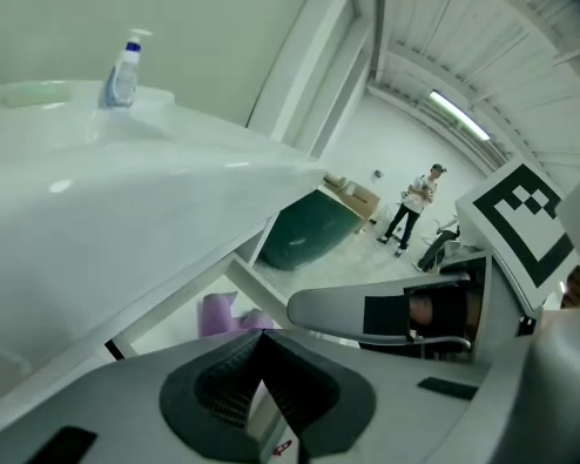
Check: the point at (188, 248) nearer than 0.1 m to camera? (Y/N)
Y

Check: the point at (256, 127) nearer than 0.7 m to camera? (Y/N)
N

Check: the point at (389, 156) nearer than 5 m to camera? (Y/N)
Y

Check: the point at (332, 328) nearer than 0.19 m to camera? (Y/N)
Y

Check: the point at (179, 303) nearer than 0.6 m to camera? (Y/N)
Y

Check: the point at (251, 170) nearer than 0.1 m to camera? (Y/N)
Y

